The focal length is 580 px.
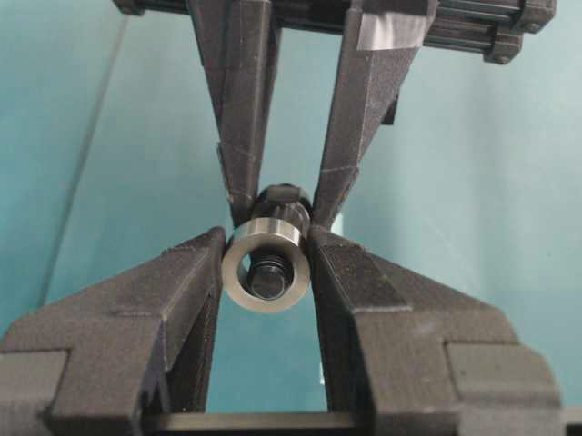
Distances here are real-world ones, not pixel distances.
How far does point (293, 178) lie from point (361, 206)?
0.042 metres

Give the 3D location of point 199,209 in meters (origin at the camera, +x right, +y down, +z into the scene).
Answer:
(-0.044, -0.003, 0.314)

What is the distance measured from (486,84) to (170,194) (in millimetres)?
215

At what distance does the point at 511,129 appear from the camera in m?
0.355

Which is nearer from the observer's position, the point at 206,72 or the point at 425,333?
the point at 425,333

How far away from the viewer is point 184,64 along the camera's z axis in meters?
0.372

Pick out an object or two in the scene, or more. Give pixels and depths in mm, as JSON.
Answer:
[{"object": "washer", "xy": [265, 264], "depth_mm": 160}]

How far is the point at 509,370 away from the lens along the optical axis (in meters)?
0.072

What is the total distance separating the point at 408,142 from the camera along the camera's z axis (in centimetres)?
34.7

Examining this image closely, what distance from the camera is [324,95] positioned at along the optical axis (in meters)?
0.365

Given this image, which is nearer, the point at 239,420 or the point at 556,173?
the point at 239,420

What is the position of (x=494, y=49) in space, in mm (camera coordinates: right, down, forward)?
(71, -55, 192)

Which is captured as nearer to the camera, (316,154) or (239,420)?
(239,420)

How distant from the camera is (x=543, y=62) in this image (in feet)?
1.272

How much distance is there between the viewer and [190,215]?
0.312 meters

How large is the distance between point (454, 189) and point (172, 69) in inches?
7.47

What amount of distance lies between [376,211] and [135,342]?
0.253 m

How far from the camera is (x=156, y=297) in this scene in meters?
0.093
